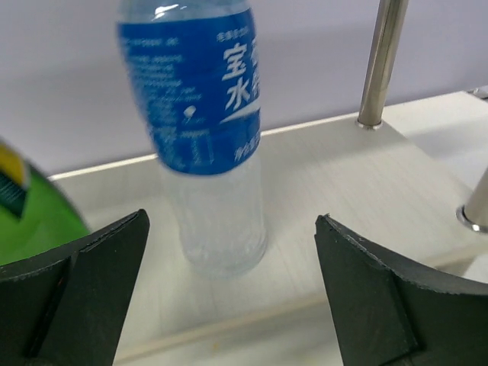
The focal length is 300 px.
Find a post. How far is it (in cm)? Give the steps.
Location: (392, 11)
Opposite edges: (370, 60), (392, 65)
Apparent span = √((392 - 370)² + (65 - 60)²) = 23 px
Physical span ≈ 2.2 cm
Depth = focal length × physical span / apparent span = 300 × 2.2 / 23 = 28.7 cm
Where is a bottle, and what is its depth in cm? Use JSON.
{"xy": [188, 51], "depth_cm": 11.3}
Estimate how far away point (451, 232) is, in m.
0.222
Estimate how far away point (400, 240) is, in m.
0.220
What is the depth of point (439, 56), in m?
0.480
